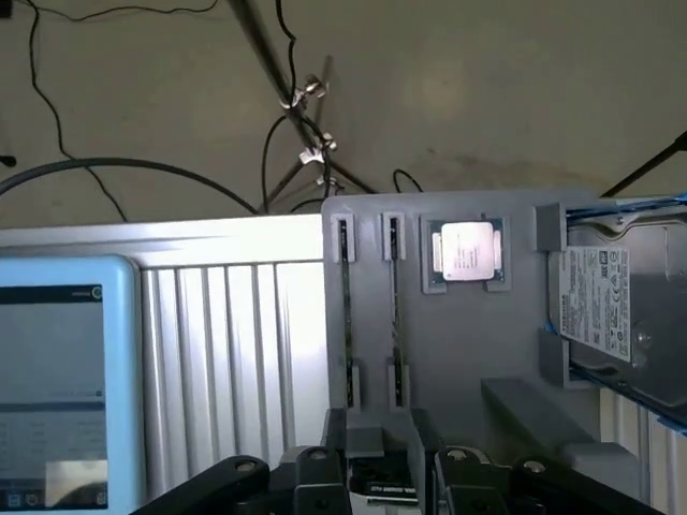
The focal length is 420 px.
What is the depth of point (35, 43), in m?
1.160
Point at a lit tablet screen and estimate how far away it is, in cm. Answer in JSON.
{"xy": [54, 376], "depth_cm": 30.5}
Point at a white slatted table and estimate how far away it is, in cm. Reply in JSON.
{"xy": [236, 343], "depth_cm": 33.2}
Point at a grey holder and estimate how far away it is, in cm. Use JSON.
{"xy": [451, 354], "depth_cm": 32.1}
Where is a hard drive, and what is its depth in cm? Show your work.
Pixel: (617, 311)
Opposite edges: (617, 214), (617, 391)
Apparent size = 391 − 214 = 177 px
Physical size ≈ 10.1 cm
Distance from the camera = focal length × physical size ÷ apparent size = 420 × 10.1 ÷ 177 = 24.0 cm
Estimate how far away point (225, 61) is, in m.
1.152
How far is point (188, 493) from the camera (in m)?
0.081
